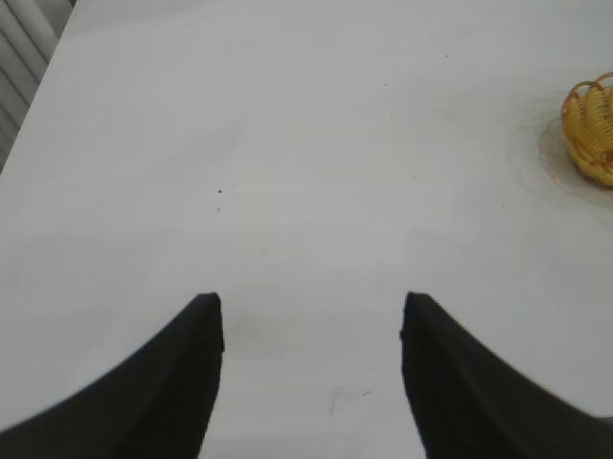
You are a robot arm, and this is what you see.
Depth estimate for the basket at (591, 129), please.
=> 16.5 in.
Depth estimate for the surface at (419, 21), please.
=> 22.4 in.
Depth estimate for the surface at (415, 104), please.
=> 19.2 in.
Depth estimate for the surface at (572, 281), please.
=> 14.6 in.
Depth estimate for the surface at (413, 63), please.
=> 20.7 in.
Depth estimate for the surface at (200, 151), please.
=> 18.0 in.
